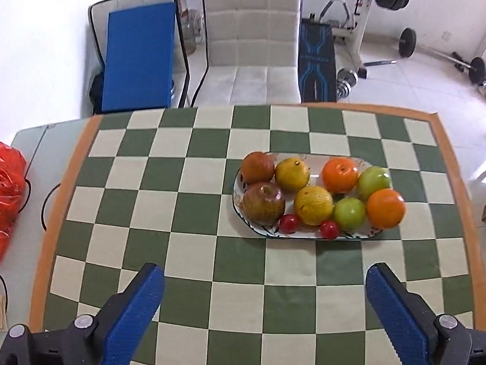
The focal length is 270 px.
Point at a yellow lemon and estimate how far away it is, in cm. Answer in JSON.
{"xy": [314, 201], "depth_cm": 39.0}
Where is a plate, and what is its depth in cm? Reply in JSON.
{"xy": [316, 161], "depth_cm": 47.6}
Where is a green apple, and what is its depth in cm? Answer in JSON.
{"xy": [375, 179], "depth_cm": 41.7}
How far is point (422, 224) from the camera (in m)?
0.442
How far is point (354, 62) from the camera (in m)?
1.863
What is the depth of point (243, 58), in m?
1.080
